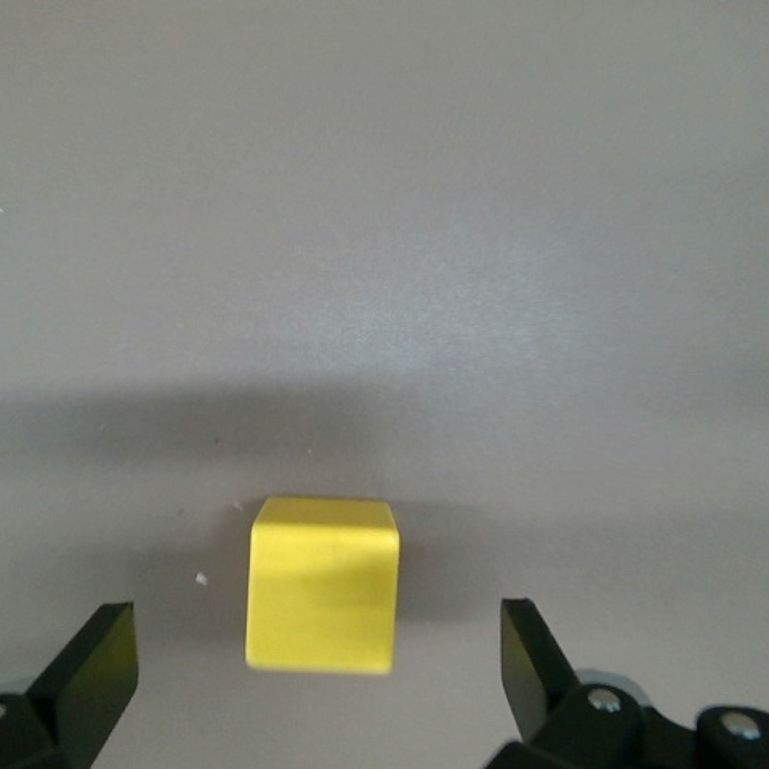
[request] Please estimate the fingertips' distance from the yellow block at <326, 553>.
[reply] around 4.5cm
